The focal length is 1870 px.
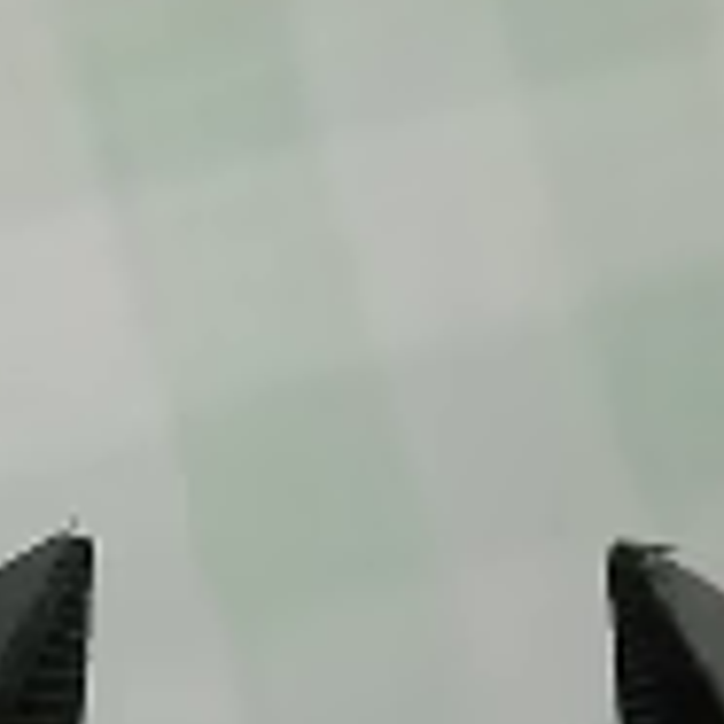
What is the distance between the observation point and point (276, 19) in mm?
336

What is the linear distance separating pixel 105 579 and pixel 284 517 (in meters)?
0.033

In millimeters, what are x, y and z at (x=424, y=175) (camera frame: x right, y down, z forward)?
(11, -34, 340)

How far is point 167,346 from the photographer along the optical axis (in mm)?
327

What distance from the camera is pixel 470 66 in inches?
13.54

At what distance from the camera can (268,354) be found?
1.086 feet

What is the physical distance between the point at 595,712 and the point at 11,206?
137 mm

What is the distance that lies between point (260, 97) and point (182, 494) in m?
0.072

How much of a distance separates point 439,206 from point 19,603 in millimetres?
241

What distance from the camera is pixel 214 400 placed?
12.92 inches

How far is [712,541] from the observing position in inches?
13.63

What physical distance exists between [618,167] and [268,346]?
7.5cm

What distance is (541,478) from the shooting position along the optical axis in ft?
1.115

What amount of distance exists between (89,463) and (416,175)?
7.8cm

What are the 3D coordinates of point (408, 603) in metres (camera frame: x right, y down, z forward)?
(0.008, 0.043, 0.332)

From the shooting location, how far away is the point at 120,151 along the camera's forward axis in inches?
12.92

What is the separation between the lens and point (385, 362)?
33.6 centimetres

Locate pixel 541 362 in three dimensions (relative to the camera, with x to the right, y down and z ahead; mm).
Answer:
(33, 0, 342)
